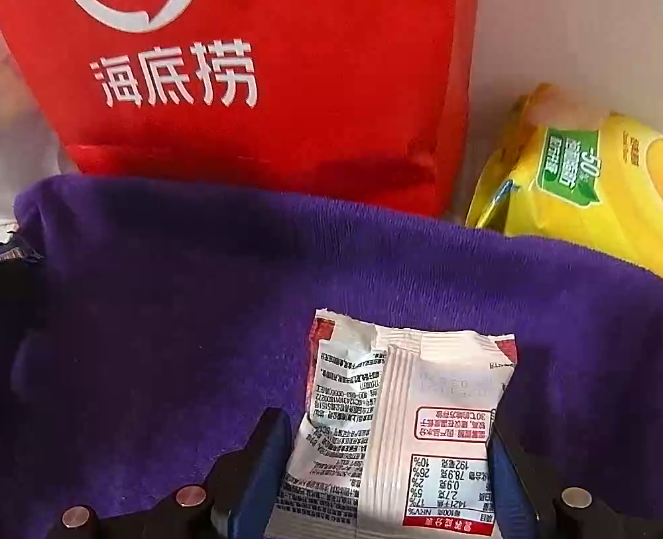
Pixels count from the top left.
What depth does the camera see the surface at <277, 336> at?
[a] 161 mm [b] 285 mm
a
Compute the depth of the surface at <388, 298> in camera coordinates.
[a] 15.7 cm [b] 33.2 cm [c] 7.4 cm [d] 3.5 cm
a
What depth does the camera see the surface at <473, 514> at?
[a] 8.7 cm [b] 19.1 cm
a
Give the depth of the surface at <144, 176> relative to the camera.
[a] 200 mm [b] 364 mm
a
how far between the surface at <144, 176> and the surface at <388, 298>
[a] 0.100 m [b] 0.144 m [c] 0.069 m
b
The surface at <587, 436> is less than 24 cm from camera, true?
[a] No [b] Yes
b
